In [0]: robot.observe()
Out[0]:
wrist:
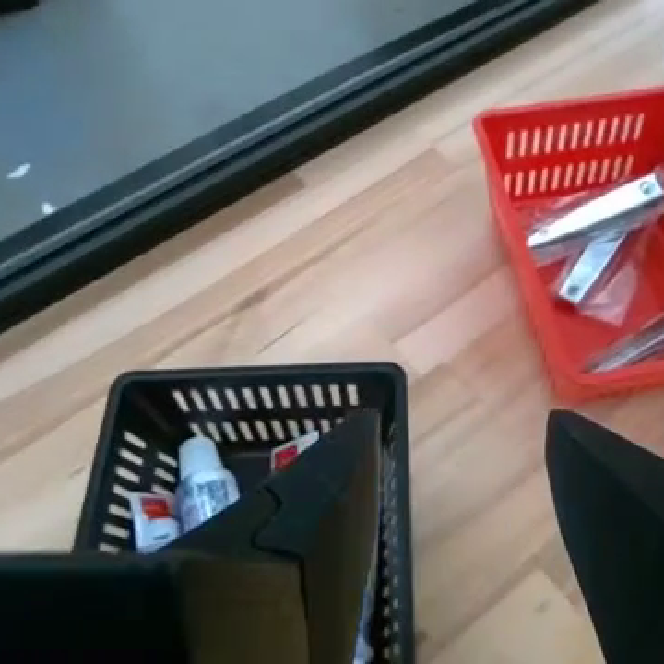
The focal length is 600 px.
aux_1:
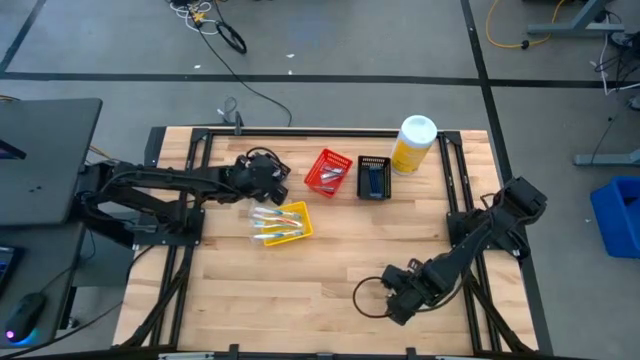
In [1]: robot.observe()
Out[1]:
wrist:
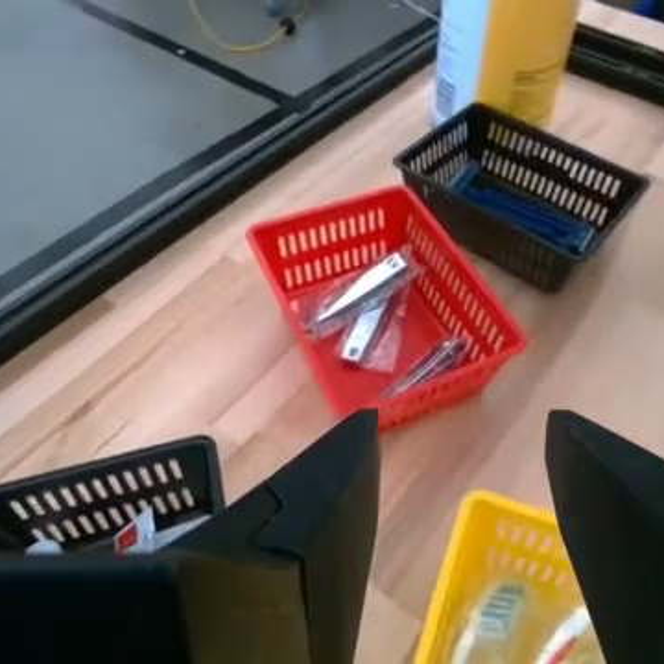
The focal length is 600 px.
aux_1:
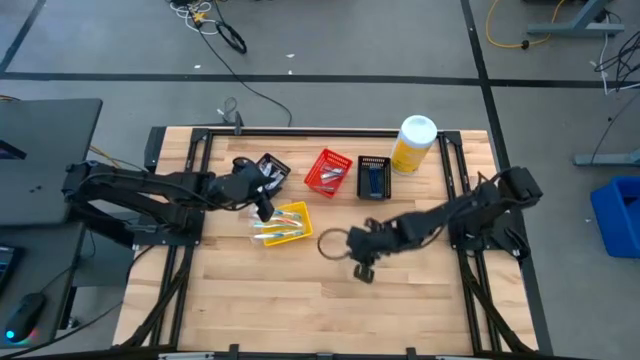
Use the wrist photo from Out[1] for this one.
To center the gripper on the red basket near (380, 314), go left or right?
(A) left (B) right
(A) left
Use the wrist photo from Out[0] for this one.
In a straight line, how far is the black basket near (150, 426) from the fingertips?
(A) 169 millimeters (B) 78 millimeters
(A) 169 millimeters
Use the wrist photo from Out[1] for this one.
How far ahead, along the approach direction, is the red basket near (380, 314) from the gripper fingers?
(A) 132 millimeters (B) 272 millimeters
(B) 272 millimeters
